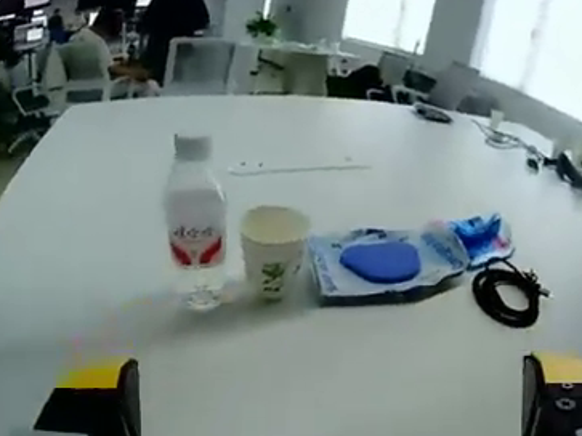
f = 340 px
<question>Identify the one closer to the camera: the blue packet at x=475, y=234 or the office at x=61, y=63. Format: JSON</question>
<answer>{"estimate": "blue packet"}</answer>
<question>Taking depth into account, what's the distance between the paper cup at x=273, y=254 and the blue packet at x=475, y=234, in inches? Format: JSON</question>
<answer>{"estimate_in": 13.2}</answer>
<question>how far away is the paper cup at x=273, y=254 from the camera in this shot
Report lengths in inches. Format: JSON</question>
<answer>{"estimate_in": 12.4}</answer>
<question>Tell me which of the surface at x=359, y=76 and the big white table at x=303, y=353 sits nearer to the lens. Format: JSON</question>
<answer>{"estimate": "big white table at x=303, y=353"}</answer>
